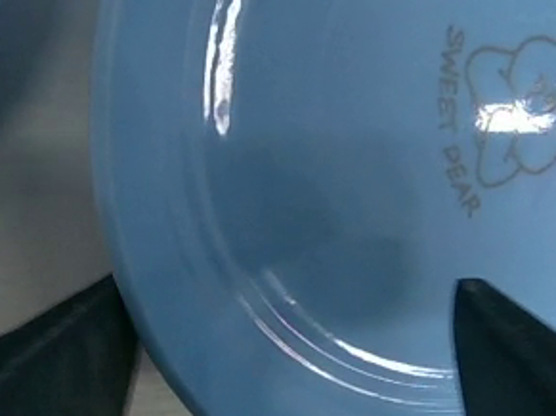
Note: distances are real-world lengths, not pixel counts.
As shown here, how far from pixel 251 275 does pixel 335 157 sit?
0.103 ft

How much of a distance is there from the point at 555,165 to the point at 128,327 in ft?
0.350

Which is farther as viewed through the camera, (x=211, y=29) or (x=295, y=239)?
(x=295, y=239)

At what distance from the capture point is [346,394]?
0.591 ft

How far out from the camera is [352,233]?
6.61 inches

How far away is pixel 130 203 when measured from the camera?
0.135m

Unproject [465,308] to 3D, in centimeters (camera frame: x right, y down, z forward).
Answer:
(3.4, 1.8, 13.5)

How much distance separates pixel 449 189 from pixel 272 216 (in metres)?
0.043

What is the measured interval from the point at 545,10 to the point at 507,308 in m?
0.076

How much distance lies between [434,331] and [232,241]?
0.061 m

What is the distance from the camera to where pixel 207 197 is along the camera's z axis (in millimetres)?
153

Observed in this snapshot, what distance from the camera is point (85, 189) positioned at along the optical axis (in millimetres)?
149

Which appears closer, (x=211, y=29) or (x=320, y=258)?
(x=211, y=29)

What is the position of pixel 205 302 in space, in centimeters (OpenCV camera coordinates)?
(-1.5, 1.9, 15.4)

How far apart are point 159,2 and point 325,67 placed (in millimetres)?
38

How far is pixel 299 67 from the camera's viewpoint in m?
0.151

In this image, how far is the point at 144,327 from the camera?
139 millimetres

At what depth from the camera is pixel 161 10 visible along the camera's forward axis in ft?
0.435

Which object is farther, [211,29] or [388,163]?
[388,163]

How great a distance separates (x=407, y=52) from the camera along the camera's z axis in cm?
15.7

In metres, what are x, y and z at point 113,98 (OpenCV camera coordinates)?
(-0.028, -0.019, 0.128)
